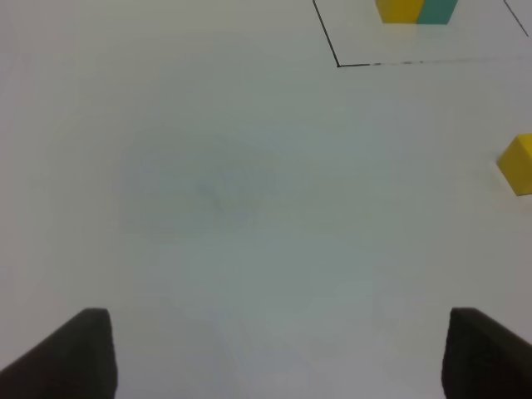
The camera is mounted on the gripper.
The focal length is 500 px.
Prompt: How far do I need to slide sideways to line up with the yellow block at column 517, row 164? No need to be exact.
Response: right 21 centimeters

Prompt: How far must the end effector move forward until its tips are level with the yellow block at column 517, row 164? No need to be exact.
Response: approximately 31 centimeters

